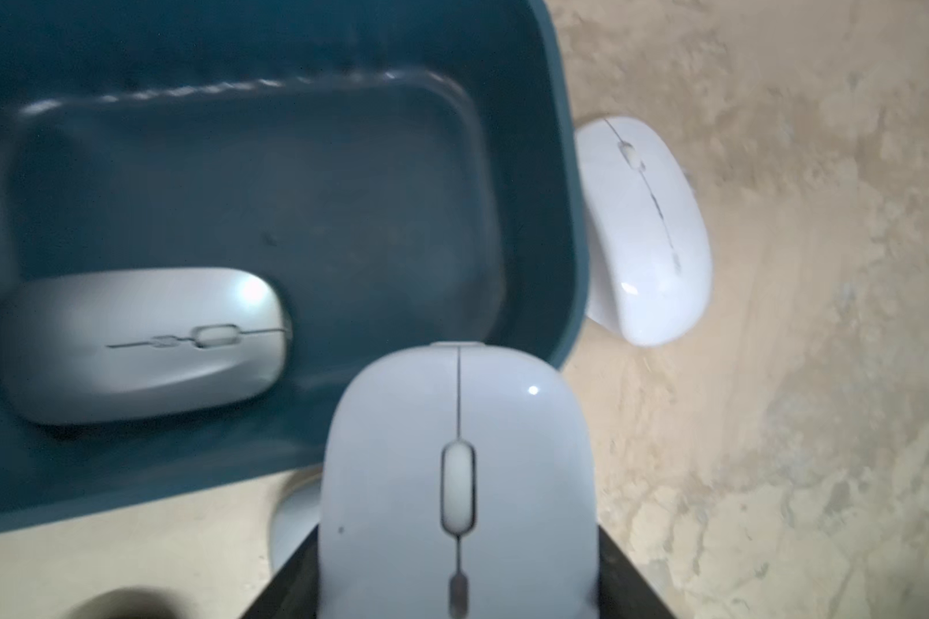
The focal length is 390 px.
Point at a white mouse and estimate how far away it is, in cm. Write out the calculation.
Position in the image: (647, 232)
Opposite edges: (638, 120), (653, 346)
Apparent span = sqrt((653 - 638)^2 + (346 - 120)^2) = 226 px
Physical span ≈ 10.6 cm
Depth = focal length * physical span / apparent span = 390 * 10.6 / 226 = 18.3 cm
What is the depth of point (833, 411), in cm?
22.5
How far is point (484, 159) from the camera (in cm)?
18.5
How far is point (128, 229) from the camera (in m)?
0.163
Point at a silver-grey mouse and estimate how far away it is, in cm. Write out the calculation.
Position in the image: (116, 345)
Opposite edges: (135, 270), (150, 416)
Apparent span = sqrt((150 - 135)^2 + (416 - 270)^2) = 147 px
Physical span ≈ 5.5 cm
Depth = focal length * physical span / apparent span = 390 * 5.5 / 147 = 14.6 cm
